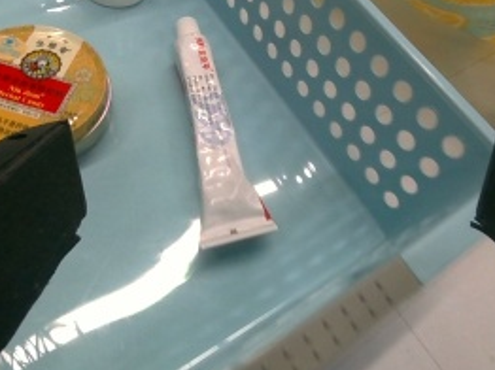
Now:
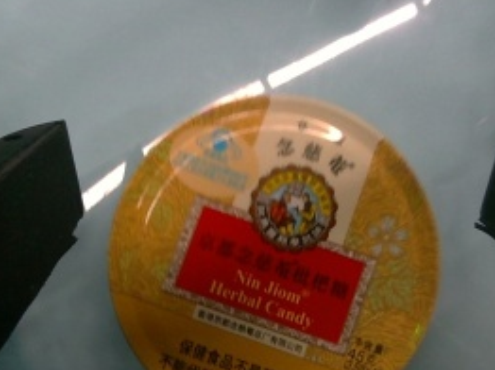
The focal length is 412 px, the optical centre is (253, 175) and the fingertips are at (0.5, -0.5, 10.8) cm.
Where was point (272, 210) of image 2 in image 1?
[31, 65]
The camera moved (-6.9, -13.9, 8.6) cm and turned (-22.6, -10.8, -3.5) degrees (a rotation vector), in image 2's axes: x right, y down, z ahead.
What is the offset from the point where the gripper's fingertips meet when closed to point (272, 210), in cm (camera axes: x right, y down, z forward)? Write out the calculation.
In image 1: (31, 65)
Lens distortion: small
Corrected for the turn = (31, 65) rotated by (22.6, 10.8, 3.5) degrees = (102, -135)
Disparity in y = -135 - 210 = -345 px
Pixels from centre = -135 - 175 = -310 px
Depth = (focal length × move down - pixels from centre × move ahead) / disparity = (412 × (-13.9) - (-310) × 8.6) / (-345) = (-5726.8 - (-2666)) / (-345) = -3060.8 / (-345) = 8.9 cm
Right of the camera = (x - centre x) × depth / focal length = (272 - 253) × 8.9 / 412 = 0.4 cm
Down from the camera = (y - centre y) × depth / focal length = (210 - 175) × 8.9 / 412 = 0.8 cm
From the fingertips = (right, down, depth) - fingertips = (0.4, 0.8, 8.9) - (0.5, -0.5, 10.8) = (-0.1, 1.3, -1.9) cm
Between the fingers? yes
